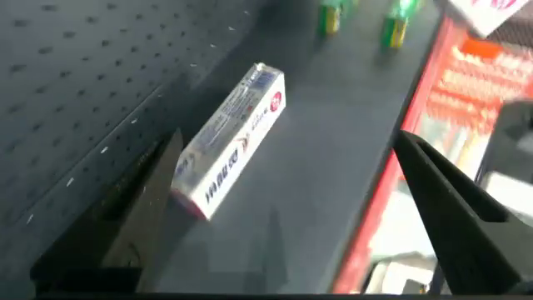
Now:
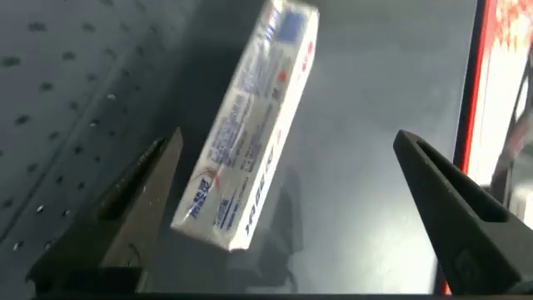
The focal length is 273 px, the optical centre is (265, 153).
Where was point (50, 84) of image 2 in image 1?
[115, 93]
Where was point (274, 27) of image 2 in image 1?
[253, 79]
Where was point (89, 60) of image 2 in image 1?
[139, 85]
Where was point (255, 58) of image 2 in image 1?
[236, 96]
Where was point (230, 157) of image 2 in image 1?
[206, 149]
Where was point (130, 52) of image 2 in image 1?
[165, 85]
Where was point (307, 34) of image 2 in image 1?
[274, 86]
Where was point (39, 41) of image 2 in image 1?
[117, 70]
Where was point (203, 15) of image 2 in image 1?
[219, 71]
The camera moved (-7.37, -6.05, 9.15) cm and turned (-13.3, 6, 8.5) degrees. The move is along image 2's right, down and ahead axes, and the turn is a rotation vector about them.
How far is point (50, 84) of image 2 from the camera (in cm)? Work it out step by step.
In image 1: (115, 93)
Lens distortion: small
Corrected for the turn = (115, 93) rotated by (13.3, -6, -8.5) degrees = (48, 44)
Disparity in y = 44 - 84 = -40 px
Pixels from centre = 44 - 153 = -109 px
Depth = (focal length * move down - pixels from centre * move ahead) / disparity = (273 * (-6.05) - (-109) * 9.15) / (-40) = (-1651.65 - (-997.35)) / (-40) = -654.3 / (-40) = 16.4 cm
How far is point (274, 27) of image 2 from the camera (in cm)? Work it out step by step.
In image 1: (253, 79)
Lens distortion: small
Corrected for the turn = (253, 79) rotated by (13.3, -6, -8.5) degrees = (204, 9)
Disparity in x = 204 - 274 = -70 px
Pixels from centre = 204 - 265 = -61 px
Depth = (focal length * move right - pixels from centre * move ahead) / disparity = (273 * (-7.37) - (-61) * 9.15) / (-70) = (-2012.01 - (-558.15)) / (-70) = -1453.86 / (-70) = 20.8 cm
